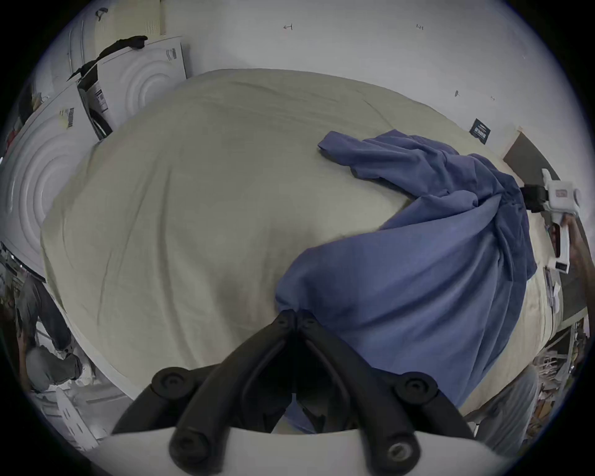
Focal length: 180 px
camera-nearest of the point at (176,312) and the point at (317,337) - the point at (317,337)
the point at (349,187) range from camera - 178 mm
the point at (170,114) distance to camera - 284 mm
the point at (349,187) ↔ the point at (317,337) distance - 150 mm
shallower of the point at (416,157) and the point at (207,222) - the point at (207,222)
